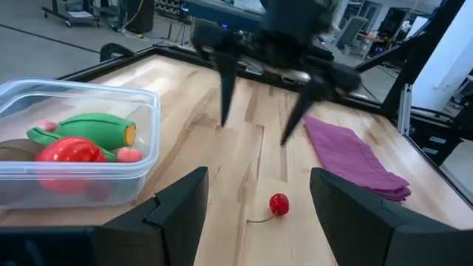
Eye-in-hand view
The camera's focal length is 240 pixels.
Input: depth of the cherry seen at column 278, row 205
Output: 263 mm
Input: In the wrist cam view, is the cherry seen at column 278, row 205 up or down from where the gripper points, and by how much?
Output: 107 mm down
Input: How far to the left or right of where the gripper is pointing is the cherry seen at column 278, row 205?
Output: 33 mm right
